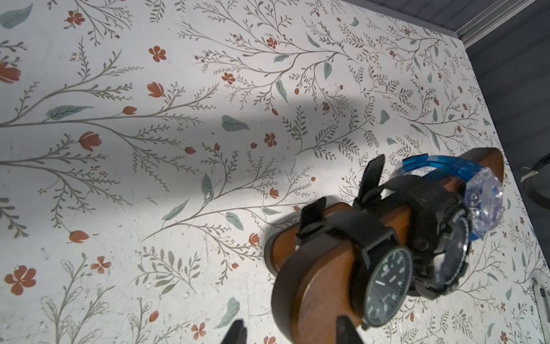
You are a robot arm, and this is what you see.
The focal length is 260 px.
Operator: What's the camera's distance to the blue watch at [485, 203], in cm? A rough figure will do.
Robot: 17 centimetres
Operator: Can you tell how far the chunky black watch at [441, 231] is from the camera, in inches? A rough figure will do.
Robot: 5 inches
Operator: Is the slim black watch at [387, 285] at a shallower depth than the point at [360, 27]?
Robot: Yes
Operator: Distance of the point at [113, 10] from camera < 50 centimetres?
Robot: Yes
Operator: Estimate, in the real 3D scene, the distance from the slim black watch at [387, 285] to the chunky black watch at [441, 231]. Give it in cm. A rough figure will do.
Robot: 4 centimetres
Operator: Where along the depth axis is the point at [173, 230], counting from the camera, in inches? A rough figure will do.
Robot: 9 inches
